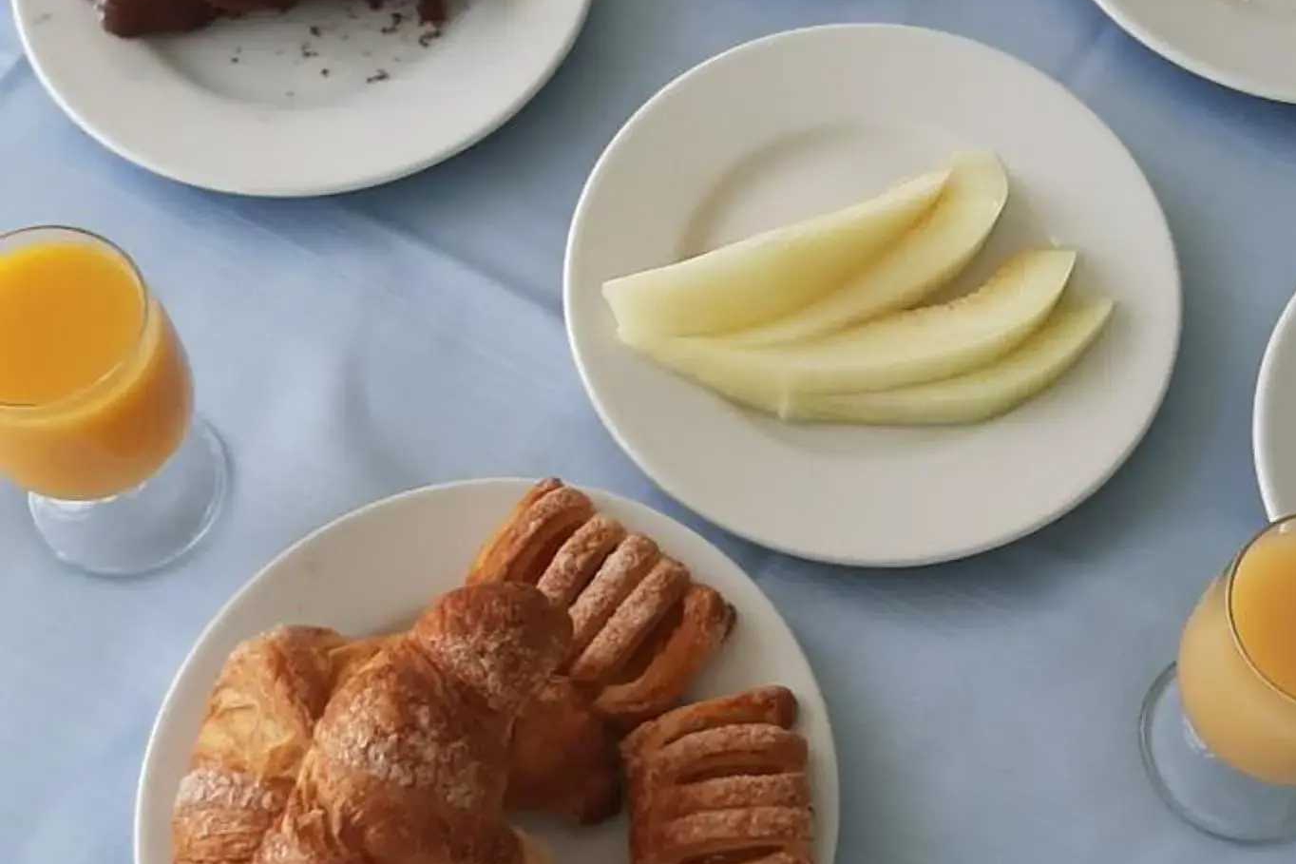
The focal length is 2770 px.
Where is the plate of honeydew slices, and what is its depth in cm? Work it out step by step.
Location: (872, 296)
Endpoints: (571, 256), (1174, 336)
Span in pixels = √((1174 − 571)² + (336 − 256)²) = 608 px
Physical span ≈ 20.9 cm
Depth = focal length × physical span / span in pixels = 2770 × 20.9 / 608 = 95.2 cm
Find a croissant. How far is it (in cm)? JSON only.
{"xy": [437, 823], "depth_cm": 77.4}
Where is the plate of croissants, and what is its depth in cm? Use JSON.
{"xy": [488, 817], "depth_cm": 79.3}
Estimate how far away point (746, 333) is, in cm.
94.3
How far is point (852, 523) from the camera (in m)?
0.916
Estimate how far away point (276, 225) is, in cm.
98.9
